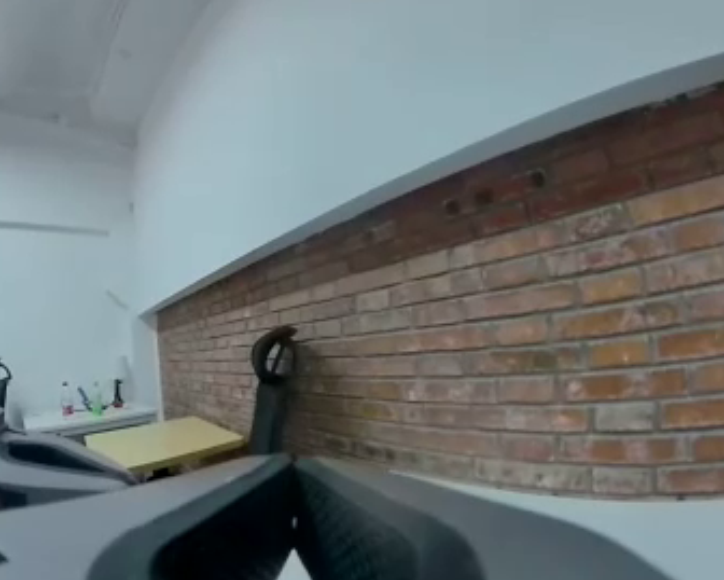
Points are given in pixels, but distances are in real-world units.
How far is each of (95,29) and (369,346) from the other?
231.2 cm

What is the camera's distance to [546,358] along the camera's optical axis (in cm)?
57.6

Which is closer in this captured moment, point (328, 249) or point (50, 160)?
point (328, 249)

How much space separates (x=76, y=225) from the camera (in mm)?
1644

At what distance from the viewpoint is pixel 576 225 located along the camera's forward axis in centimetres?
55.5

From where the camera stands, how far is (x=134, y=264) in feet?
6.10

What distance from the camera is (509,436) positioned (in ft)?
1.97

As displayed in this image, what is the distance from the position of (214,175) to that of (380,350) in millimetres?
934

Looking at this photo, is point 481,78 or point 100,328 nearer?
point 481,78

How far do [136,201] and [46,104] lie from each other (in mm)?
1068

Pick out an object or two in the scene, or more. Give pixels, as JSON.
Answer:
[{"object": "white tabletop", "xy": [664, 555]}]

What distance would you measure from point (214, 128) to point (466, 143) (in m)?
1.09

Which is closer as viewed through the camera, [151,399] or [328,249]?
[328,249]

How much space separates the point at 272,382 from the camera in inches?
32.02

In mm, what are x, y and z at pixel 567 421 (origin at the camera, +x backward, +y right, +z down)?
(-539, 384, 235)

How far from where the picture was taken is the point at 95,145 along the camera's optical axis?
72.39 inches

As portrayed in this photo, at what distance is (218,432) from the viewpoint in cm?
115.2

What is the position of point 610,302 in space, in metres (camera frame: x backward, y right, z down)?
(-0.513, 0.435, 0.019)
